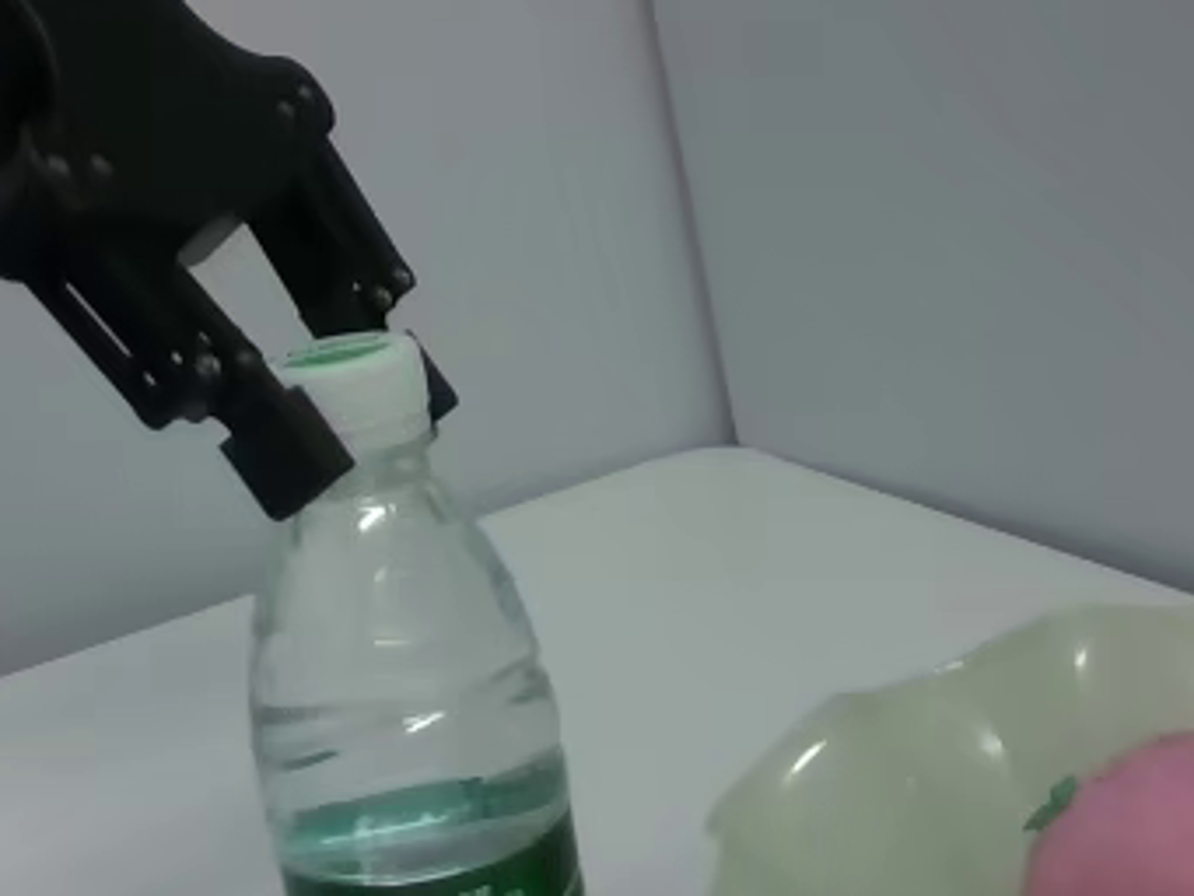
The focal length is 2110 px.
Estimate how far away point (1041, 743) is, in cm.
51.0
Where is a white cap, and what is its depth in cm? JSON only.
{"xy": [365, 383], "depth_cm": 39.7}
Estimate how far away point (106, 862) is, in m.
0.642
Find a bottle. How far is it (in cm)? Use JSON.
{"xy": [404, 701], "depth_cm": 40.4}
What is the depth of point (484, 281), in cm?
88.1
